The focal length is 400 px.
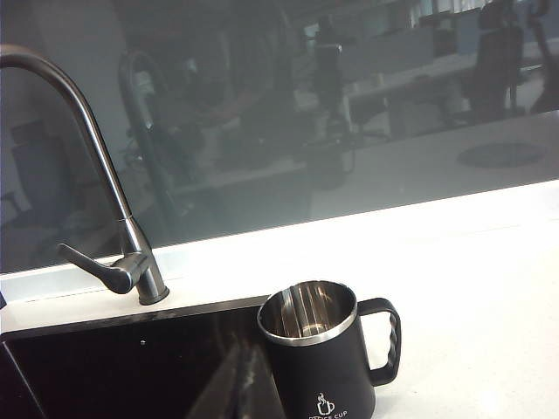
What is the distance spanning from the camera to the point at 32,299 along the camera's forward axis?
2.440ft

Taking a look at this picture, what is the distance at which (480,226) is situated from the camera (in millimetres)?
612

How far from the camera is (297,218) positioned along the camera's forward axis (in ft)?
2.177

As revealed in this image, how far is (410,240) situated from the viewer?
63.1 cm

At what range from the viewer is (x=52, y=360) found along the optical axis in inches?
23.40

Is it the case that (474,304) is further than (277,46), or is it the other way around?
(277,46)

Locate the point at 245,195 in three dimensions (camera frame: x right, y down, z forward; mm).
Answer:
(-64, -20, 658)

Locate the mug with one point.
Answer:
[320,363]

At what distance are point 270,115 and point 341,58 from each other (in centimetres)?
13.2

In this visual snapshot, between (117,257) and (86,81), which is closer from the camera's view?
(86,81)

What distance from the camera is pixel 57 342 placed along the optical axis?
58.6 cm

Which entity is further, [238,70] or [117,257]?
[117,257]

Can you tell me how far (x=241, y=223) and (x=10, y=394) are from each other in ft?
1.467

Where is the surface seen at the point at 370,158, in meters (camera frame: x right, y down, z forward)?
(0.134, -0.077, 0.616)

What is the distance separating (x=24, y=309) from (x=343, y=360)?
0.660 metres

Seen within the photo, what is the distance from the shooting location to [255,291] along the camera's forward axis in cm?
59.1

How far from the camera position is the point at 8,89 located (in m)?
0.618

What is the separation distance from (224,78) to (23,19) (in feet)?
1.026
